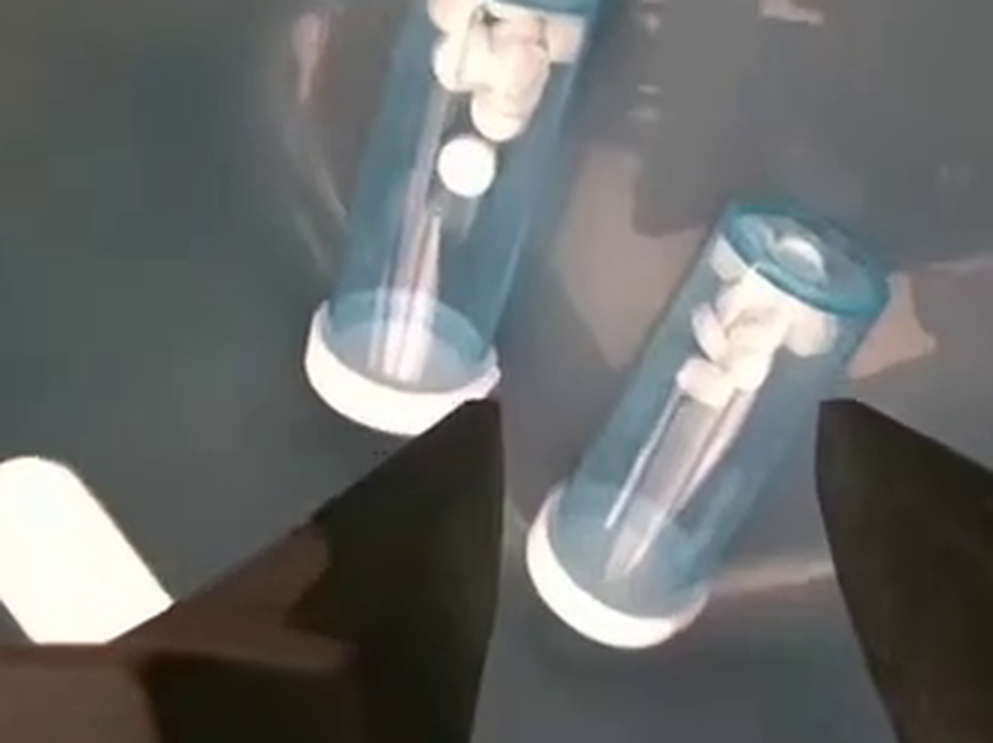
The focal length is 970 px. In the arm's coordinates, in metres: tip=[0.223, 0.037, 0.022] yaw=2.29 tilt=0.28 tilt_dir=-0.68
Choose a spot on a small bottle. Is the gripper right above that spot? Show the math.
Small bottle: at (495, 34)
Where the gripper would land: (703, 349)
Error right in the picture ≈ -0.027 m
Error up in the picture ≈ 0.042 m
Picture right, in the arm's axes = (cos(yaw), sin(yaw)) = (cos(2.29), sin(2.29)) = (-0.659, 0.752)
Picture up, in the arm's axes = (-sin(yaw), cos(yaw)) = (-0.752, -0.659)
Move = error right · picture right + error up · picture up = -0.027 · (-0.659, 0.752) + 0.042 · (-0.752, -0.659) = (-0.014, -0.048) m
New position = tip + move = (0.223, 0.037) + (-0.014, -0.048) = (0.209, -0.011) m
Distance to move = √((-0.014)² + (-0.048)²) = 0.050 m
Lined up (within 0.02 m)? 0.050 ≥ 0.02, so no
